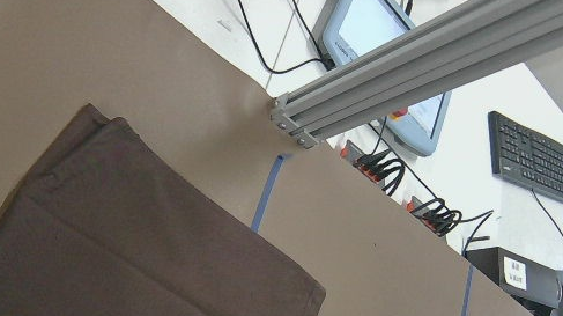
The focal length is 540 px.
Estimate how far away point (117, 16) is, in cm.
52.1
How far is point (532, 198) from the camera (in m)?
1.230
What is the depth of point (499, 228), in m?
1.116
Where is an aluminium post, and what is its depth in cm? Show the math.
Pixel: (434, 52)
Edge pixels: (439, 16), (465, 83)
Size in pixels = sqrt((465 - 439)**2 + (83 - 16)**2) = 72 px
Real size ~ 6.3 cm
Distance = focal length * real size / size in pixels = 540 * 6.3 / 72 = 47.2 cm
